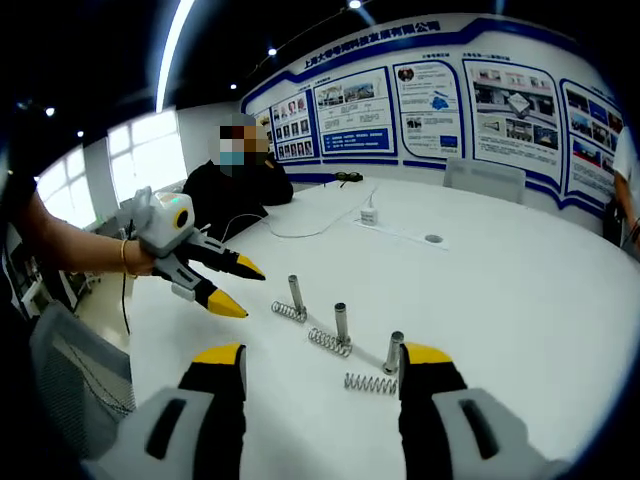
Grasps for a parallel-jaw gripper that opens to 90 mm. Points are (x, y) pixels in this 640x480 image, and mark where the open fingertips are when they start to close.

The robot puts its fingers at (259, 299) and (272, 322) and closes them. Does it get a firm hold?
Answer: No

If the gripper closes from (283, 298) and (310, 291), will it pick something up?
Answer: Yes

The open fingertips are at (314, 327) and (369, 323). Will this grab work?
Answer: Yes

